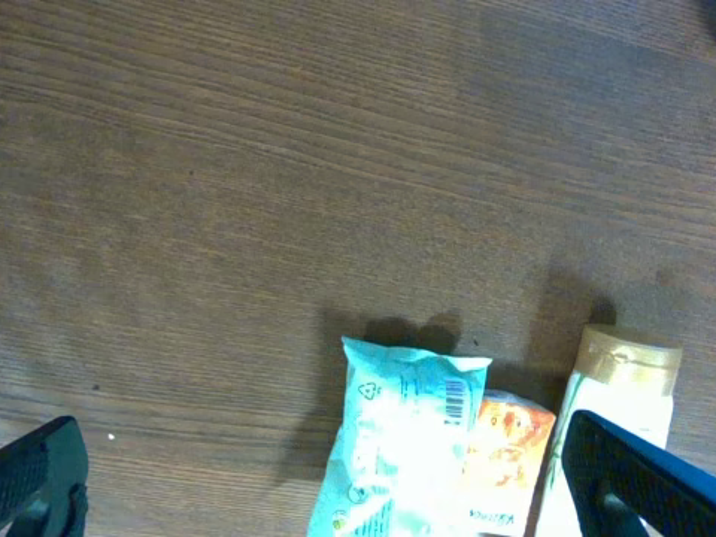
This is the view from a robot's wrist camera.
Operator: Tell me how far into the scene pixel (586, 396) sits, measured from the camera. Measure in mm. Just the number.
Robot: 268
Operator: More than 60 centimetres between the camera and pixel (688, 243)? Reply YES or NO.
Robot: NO
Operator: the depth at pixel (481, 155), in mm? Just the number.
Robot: 279
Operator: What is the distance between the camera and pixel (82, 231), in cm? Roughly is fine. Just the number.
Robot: 24
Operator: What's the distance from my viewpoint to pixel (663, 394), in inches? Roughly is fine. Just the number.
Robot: 10
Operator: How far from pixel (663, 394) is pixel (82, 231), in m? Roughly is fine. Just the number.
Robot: 0.32
